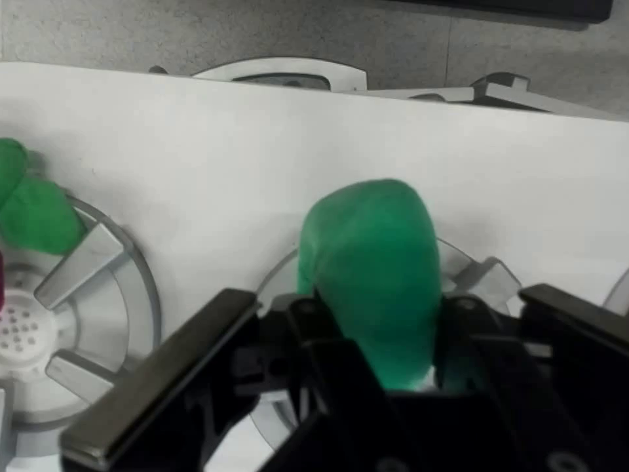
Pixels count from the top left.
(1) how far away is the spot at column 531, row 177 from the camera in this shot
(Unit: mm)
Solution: 242 millimetres
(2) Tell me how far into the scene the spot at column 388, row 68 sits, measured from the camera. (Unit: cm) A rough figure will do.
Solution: 70 centimetres
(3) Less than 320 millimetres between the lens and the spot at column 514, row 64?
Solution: no
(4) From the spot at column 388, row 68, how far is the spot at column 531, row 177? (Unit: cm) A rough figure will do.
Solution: 51 centimetres
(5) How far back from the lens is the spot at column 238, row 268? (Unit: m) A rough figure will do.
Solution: 0.24 metres
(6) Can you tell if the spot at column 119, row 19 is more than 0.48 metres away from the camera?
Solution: yes
